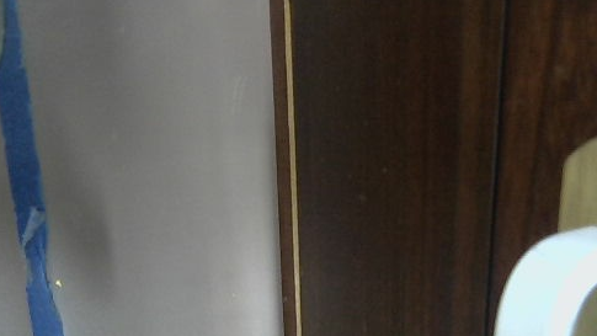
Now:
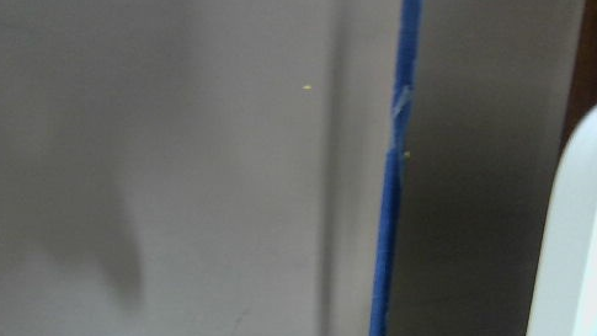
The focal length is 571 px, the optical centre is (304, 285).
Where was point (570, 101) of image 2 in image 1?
[277, 186]
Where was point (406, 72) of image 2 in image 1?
[30, 191]
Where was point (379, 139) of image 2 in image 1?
[9, 274]
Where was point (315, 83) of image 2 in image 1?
out of view
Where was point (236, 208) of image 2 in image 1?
out of view
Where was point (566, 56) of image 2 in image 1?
[261, 137]
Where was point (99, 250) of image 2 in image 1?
out of view
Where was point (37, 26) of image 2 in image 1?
out of view
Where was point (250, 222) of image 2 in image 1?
out of view
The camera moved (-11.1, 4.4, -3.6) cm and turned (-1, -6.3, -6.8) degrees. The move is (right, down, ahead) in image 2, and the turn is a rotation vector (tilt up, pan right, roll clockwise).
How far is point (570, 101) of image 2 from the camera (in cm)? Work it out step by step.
In image 1: (277, 186)
Lens distortion: small
Corrected for the turn = (277, 186) rotated by (1, 6.3, 6.8) degrees = (352, 177)
Parallax in x = 352 − 570 = -218 px
Pixels from centre = 352 − 304 = 48 px
Depth = (focal length × move right − pixels from centre × move ahead) ÷ parallax = (571 × (-11.1) − 48 × (-3.6)) ÷ (-218) = (-6338.1 − (-172.8)) ÷ (-218) = -6165.3 ÷ (-218) = 28.3 cm
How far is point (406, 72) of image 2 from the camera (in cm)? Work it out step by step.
In image 1: (30, 191)
Lens distortion: small
Corrected for the turn = (30, 191) rotated by (1, 6.3, 6.8) degrees = (116, 158)
Parallax in x = 116 − 406 = -290 px
Pixels from centre = 116 − 304 = -188 px
Depth = (focal length × move right − pixels from centre × move ahead) ÷ parallax = (571 × (-11.1) − (-188) × (-3.6)) ÷ (-290) = (-6338.1 − 676.8) ÷ (-290) = -7014.9 ÷ (-290) = 24.2 cm
